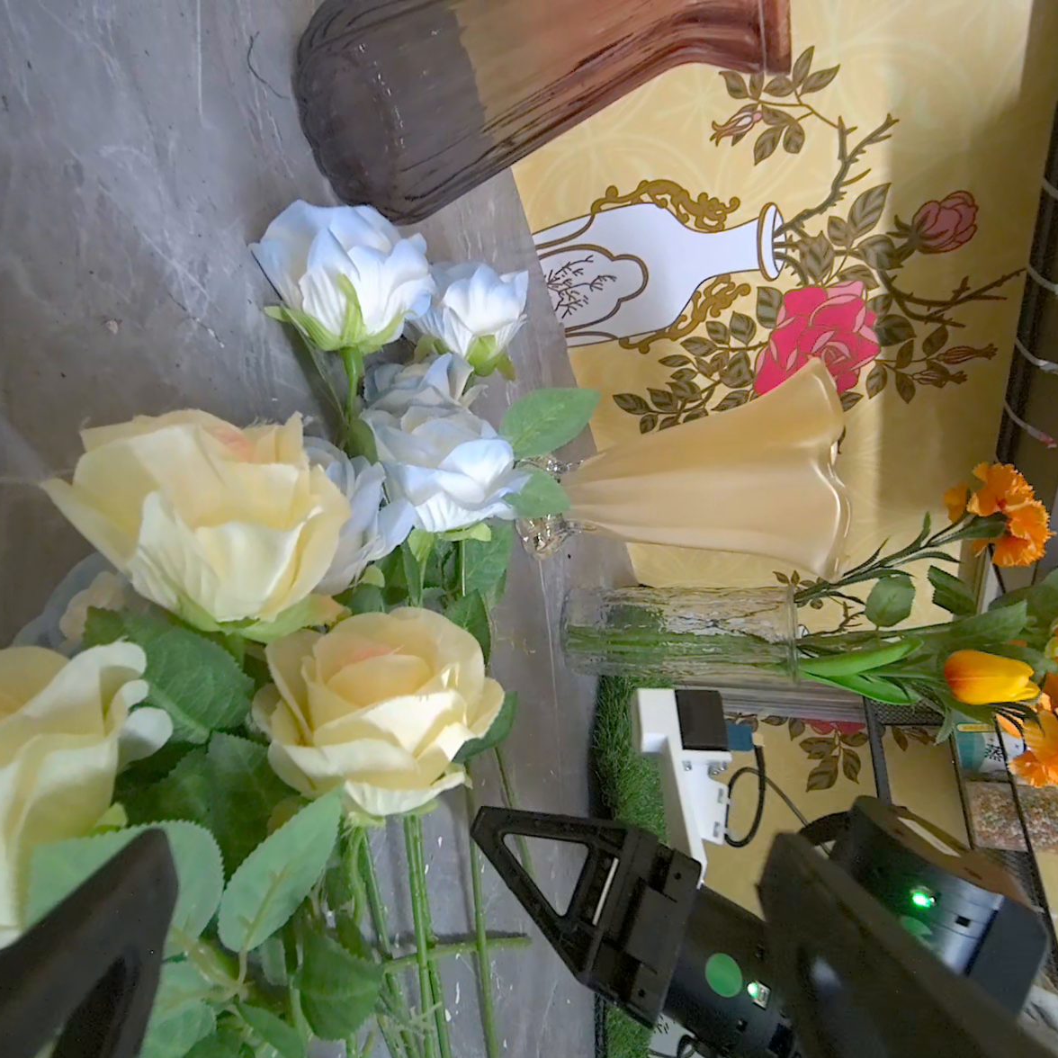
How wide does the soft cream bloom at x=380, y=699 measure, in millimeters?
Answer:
76 millimeters
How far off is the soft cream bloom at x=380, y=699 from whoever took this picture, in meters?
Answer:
0.179 meters
